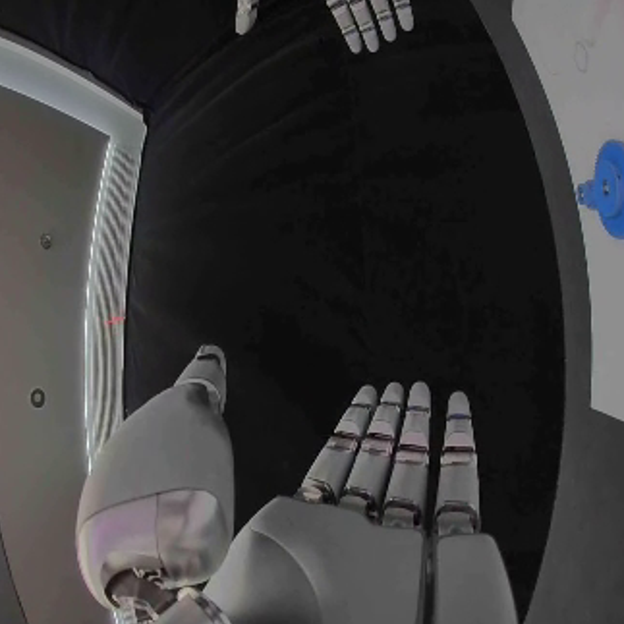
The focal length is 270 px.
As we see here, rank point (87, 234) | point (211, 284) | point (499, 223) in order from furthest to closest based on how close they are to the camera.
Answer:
point (87, 234), point (211, 284), point (499, 223)

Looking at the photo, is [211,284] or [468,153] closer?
[468,153]

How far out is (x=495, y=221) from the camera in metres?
0.494

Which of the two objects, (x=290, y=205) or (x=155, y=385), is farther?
(x=155, y=385)

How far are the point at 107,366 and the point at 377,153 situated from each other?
1.434 metres

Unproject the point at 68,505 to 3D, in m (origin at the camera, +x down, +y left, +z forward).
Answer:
(0.804, 1.306, 0.877)

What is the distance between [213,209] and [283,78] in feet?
1.476

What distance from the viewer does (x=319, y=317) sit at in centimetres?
66.0

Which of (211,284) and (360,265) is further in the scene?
(211,284)

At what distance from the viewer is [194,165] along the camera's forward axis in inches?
38.54

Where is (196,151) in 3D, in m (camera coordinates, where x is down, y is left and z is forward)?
(-0.551, 0.469, 0.982)

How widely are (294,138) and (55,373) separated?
53.75 inches

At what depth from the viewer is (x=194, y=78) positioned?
1.069 m

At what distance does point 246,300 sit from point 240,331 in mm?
77

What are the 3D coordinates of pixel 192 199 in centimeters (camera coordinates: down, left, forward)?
(-36.6, 46.4, 95.9)

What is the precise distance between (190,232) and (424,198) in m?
0.808

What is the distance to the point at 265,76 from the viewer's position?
2.773 feet

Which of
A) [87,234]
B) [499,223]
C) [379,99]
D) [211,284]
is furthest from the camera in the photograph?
[87,234]

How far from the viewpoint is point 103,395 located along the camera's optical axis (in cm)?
109.1

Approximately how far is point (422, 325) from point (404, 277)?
0.305 feet

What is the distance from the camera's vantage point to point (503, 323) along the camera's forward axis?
1.551 feet

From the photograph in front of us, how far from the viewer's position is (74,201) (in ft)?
3.122

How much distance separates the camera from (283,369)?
0.697 meters
